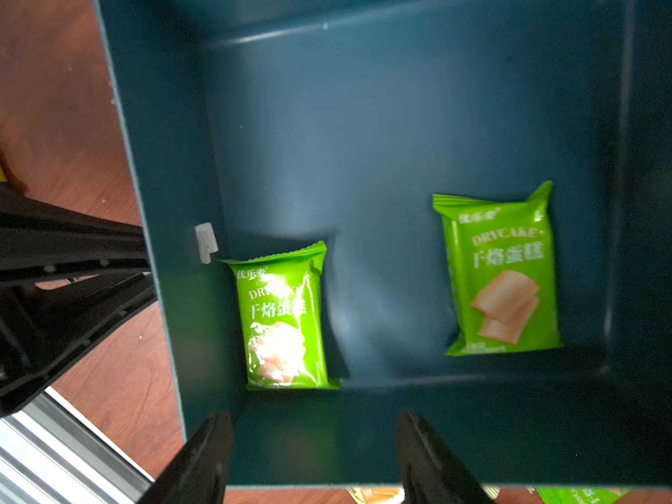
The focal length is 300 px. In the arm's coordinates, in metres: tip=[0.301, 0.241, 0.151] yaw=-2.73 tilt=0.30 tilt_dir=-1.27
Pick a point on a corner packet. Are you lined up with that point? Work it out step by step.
Corner packet: pixel (284, 316)
Spot straight below the gripper: (315, 327)
Gap right in the image ~ -0.019 m
Gap up in the image ~ 0.005 m
Image right, in the arm's axes = (cos(yaw), sin(yaw)) = (cos(-2.73), sin(-2.73)) = (-0.916, -0.400)
Image up, in the arm's axes = (-sin(yaw), cos(yaw)) = (0.400, -0.916)
Move = gap right * image right + gap up * image up = -0.019 * (-0.916, -0.400) + 0.005 * (0.400, -0.916) = (0.019, 0.003) m
Target = tip + move = (0.301, 0.241) + (0.019, 0.003) = (0.320, 0.244) m
Distance to move = sqrt(0.019**2 + 0.003**2) = 0.019 m
Lined up (within 0.02 m)? 0.019 < 0.02, so yes
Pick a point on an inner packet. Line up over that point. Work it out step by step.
Inner packet: pixel (502, 272)
Spot straight below the gripper: (315, 327)
Gap right in the image ~ 0.105 m
Gap up in the image ~ 0.033 m
Image right, in the arm's axes = (cos(yaw), sin(yaw)) = (cos(-2.73), sin(-2.73)) = (-0.916, -0.400)
Image up, in the arm's axes = (-sin(yaw), cos(yaw)) = (0.400, -0.916)
Move = gap right * image right + gap up * image up = 0.105 * (-0.916, -0.400) + 0.033 * (0.400, -0.916) = (-0.083, -0.072) m
Target = tip + move = (0.301, 0.241) + (-0.083, -0.072) = (0.218, 0.169) m
Distance to move = sqrt((-0.083)**2 + (-0.072)**2) = 0.110 m
Lined up to begin with (within 0.02 m)? 0.110 >= 0.02, so no
